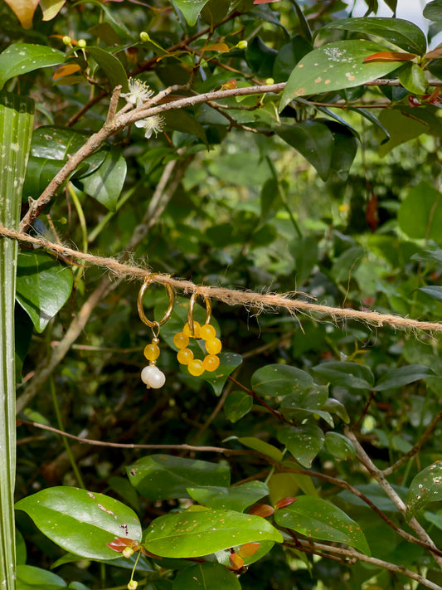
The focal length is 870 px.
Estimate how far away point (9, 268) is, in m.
0.32
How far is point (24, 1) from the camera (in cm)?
35.5
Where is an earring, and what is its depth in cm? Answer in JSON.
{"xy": [153, 348], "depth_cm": 32.2}
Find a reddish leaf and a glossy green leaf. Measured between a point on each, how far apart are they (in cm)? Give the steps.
Reddish leaf: at (390, 56), depth ≈ 31.5 cm
Glossy green leaf: at (205, 532), depth ≈ 30.8 cm
Gap in the image plane ≈ 18.2 cm
Depth gap = 31.5 - 30.8 = 0.7 cm
Distance = √(gap in the image plane² + depth gap²) = √(18.2² + 0.7²) = 18.2 cm
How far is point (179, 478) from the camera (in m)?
0.38
